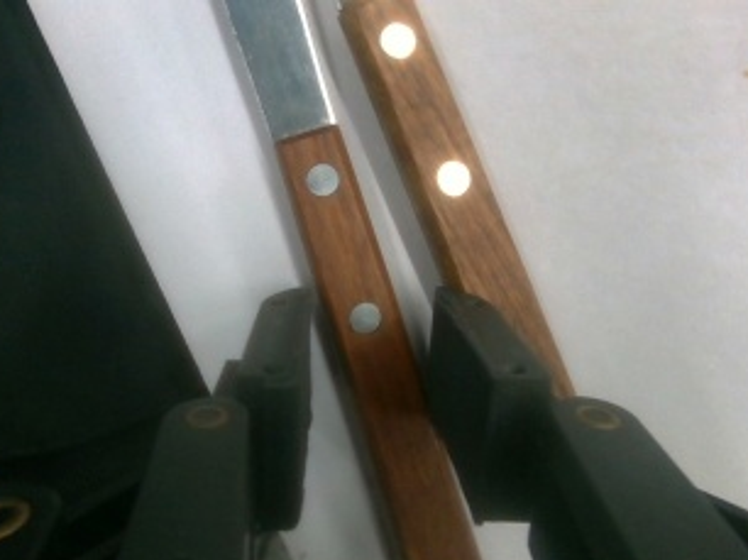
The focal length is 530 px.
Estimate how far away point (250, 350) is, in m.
0.077
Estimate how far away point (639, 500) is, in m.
0.054
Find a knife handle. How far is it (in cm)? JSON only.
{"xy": [426, 519], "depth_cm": 9.1}
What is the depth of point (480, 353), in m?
0.073
